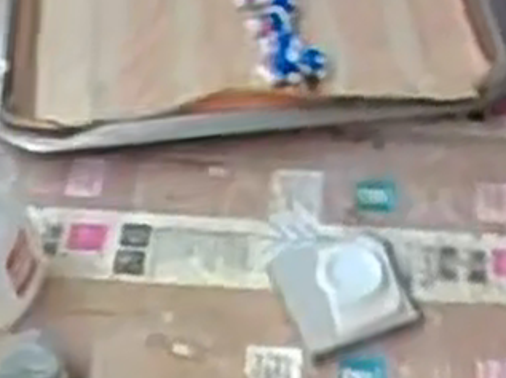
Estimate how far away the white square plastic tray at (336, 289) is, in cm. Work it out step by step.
Opposite edges: (285, 309), (399, 264)
True size ~ 5.3 cm
Apparent size = sqrt((399 - 285)**2 + (309 - 264)**2) = 123 px
Focal length ~ 1230 px
Distance = focal length * true size / apparent size = 1230 * 5.3 / 123 = 53.0 cm
